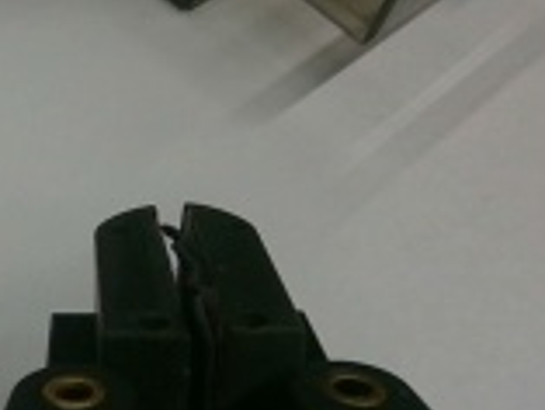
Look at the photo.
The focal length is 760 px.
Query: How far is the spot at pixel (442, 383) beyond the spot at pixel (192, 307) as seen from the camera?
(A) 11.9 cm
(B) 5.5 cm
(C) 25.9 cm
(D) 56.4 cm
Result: A
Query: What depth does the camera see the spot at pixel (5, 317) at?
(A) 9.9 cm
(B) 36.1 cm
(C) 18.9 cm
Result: C
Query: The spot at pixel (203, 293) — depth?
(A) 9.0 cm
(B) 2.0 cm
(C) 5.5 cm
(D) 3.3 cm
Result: A
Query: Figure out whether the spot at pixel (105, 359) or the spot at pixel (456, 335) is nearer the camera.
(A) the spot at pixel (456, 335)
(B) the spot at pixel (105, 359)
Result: B
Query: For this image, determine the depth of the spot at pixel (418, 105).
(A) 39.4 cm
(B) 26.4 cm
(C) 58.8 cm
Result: B
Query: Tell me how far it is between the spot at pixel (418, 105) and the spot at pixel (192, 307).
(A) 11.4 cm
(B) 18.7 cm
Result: B
